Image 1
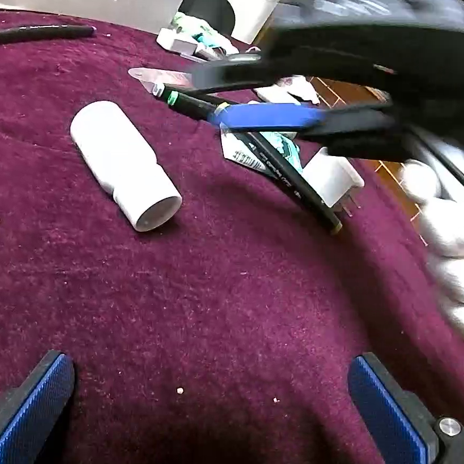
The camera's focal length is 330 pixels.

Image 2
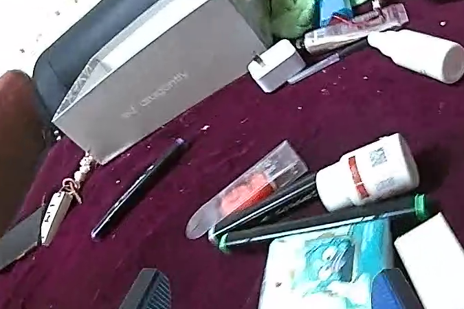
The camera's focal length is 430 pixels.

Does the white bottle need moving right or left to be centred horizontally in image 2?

Left.

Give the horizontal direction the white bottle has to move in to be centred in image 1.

Right.

